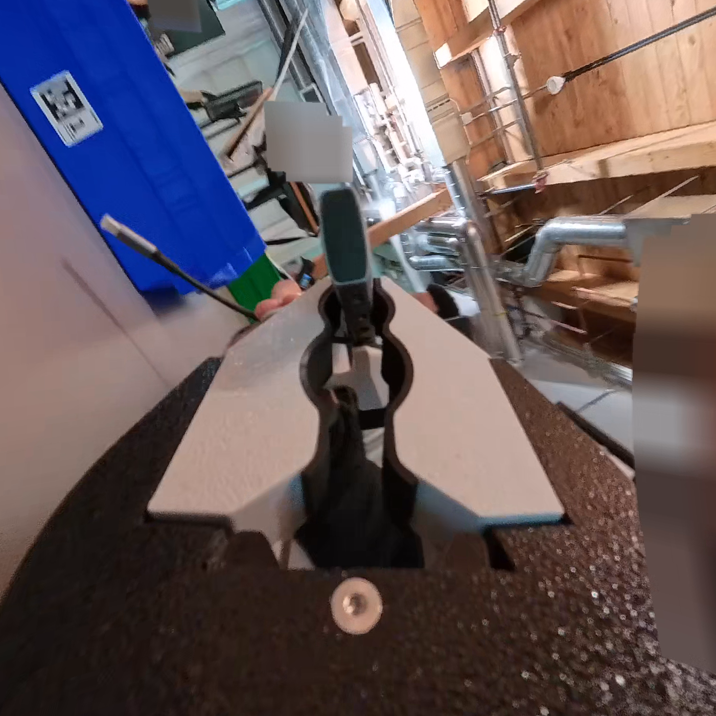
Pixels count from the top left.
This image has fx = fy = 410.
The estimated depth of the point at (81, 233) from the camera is 27 cm.
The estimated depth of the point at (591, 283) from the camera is 376 cm.
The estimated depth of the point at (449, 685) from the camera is 5 cm.
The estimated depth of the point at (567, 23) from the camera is 272 cm.
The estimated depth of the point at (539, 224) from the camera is 412 cm.
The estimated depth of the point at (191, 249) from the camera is 31 cm.
